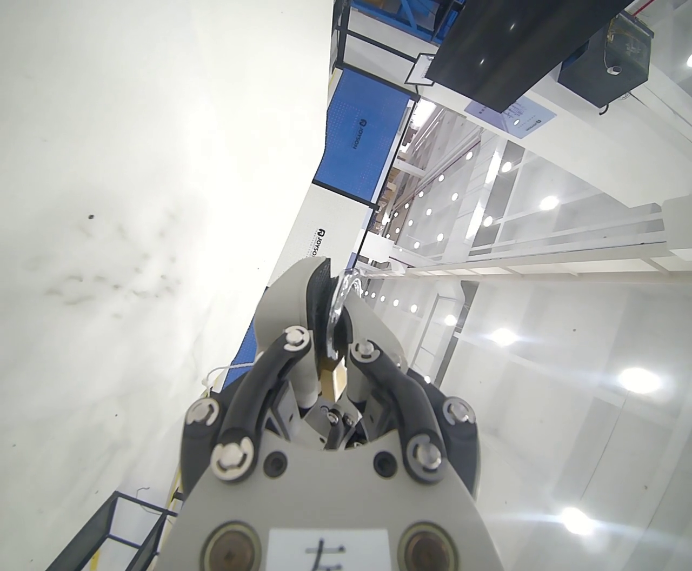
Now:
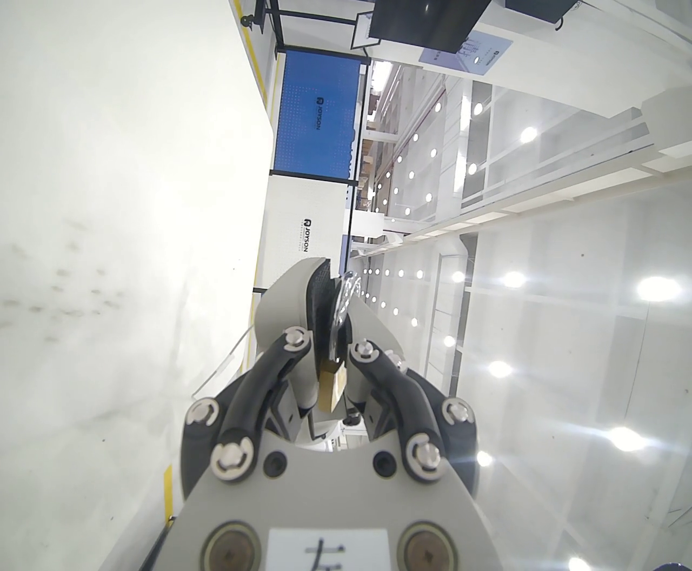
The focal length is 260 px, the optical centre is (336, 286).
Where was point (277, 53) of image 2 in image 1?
[334, 68]
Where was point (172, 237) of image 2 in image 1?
[226, 236]
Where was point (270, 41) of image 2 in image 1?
[332, 56]
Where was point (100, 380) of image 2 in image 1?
[131, 362]
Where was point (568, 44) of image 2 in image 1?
[607, 130]
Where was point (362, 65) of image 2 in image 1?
[411, 100]
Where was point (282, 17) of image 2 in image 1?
[348, 37]
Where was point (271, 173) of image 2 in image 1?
hidden
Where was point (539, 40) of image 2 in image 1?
[580, 119]
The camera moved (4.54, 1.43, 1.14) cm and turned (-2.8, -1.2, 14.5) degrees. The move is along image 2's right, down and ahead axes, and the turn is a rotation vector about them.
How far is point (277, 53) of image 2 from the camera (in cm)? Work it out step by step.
In image 1: (334, 68)
Lens distortion: too large to triangulate
Depth by eye ≈ 300.0 cm
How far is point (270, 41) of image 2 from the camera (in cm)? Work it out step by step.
In image 1: (332, 56)
Lens distortion: too large to triangulate
Depth by eye ≈ 267.9 cm
